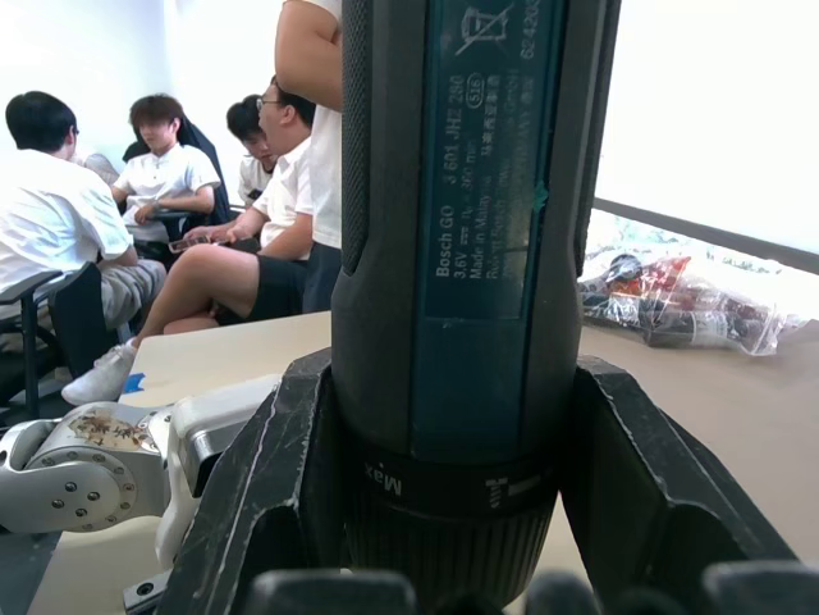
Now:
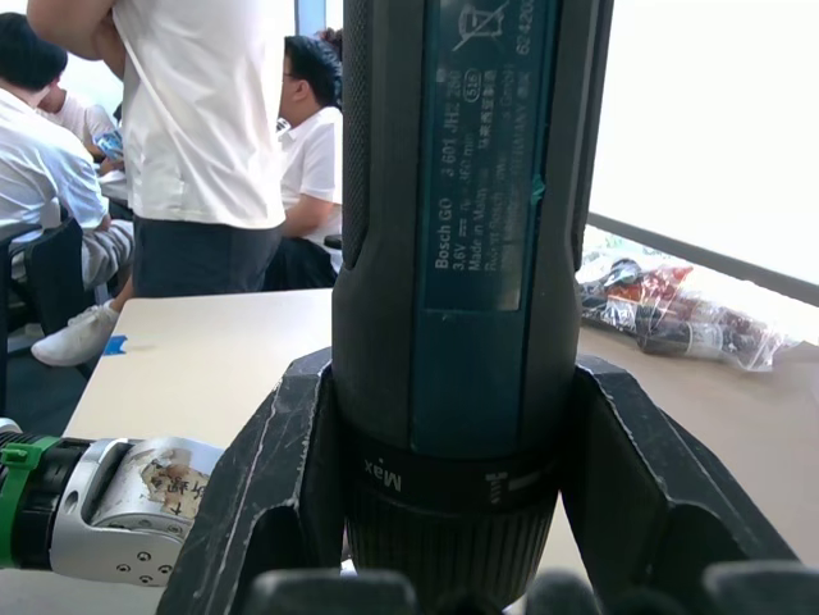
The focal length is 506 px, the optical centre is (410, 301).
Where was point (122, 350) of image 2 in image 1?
[140, 387]
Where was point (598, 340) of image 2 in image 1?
[601, 336]
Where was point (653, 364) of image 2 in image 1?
[658, 356]
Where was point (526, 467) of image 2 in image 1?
on the gripper
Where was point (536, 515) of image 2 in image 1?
on the gripper
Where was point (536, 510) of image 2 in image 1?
on the gripper
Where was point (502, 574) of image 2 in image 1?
on the gripper
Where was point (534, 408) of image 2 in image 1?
on the gripper
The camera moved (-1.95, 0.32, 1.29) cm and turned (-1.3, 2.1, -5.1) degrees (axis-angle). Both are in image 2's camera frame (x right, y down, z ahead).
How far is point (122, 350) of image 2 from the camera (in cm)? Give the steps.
Same point in image 1: (140, 387)
Lens distortion: small
Without the rotation = (140, 387) rotated by (1.3, -2.1, 5.1) degrees = (110, 351)
Parallax in x = 110 - 122 = -12 px
Pixels from centre = 110 - 410 = -300 px
Depth = (focal length * move right - pixels from centre * move ahead) / parallax = (506 * (-1.95) - (-300) * 1.29) / (-12) = (-986.7 - (-387)) / (-12) = -599.7 / (-12) = 50.0 cm
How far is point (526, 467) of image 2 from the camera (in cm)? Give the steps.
Same point in image 1: it moves with the camera, so can't triangulate
Estimated depth: about 7.2 cm
